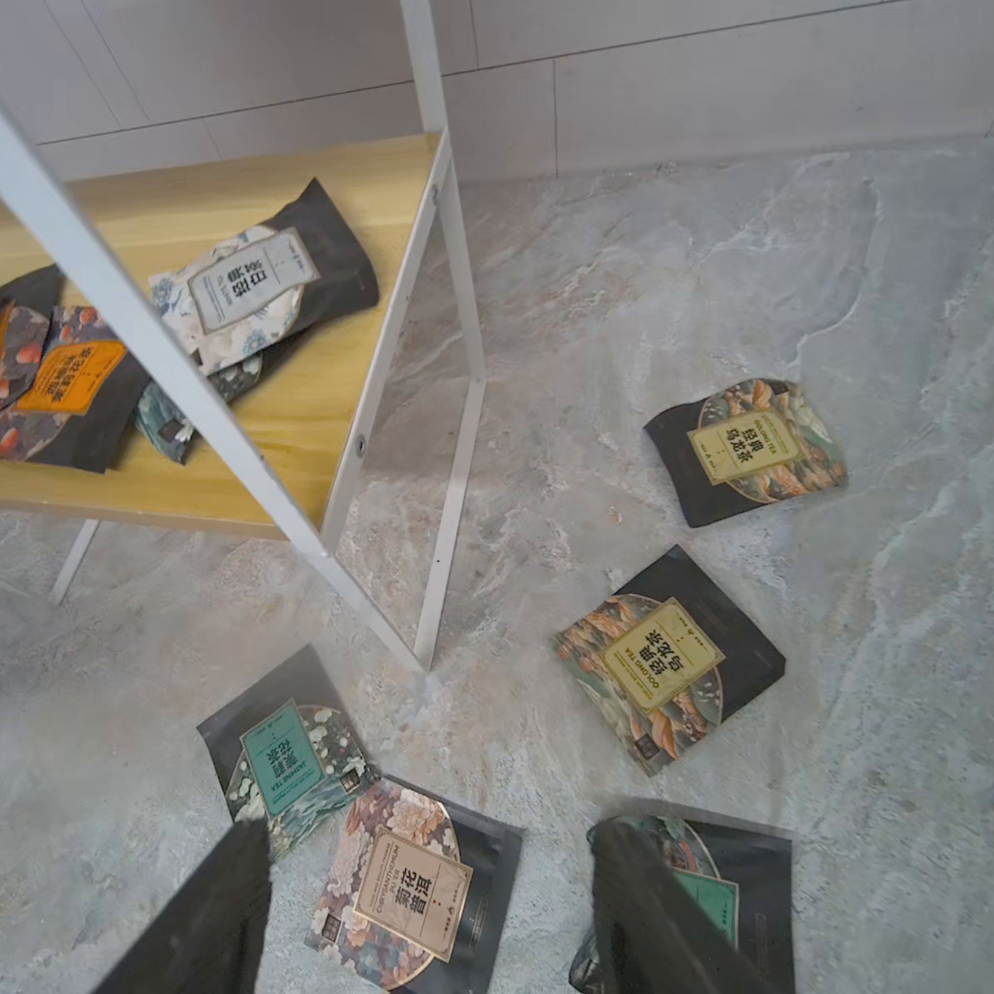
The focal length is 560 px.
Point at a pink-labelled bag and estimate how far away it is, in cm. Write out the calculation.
Pixel: (416, 887)
Edges: (332, 864), (503, 924)
Apparent size = √((503 - 332)² + (924 - 864)²) = 181 px
Actual size ≈ 8.9 cm
Depth = focal length × actual size / apparent size = 560 × 8.9 / 181 = 27.5 cm
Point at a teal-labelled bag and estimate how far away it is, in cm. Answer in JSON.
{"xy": [285, 766], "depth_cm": 31.3}
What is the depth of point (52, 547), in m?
0.443
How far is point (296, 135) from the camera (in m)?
0.517
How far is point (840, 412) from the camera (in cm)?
32.9
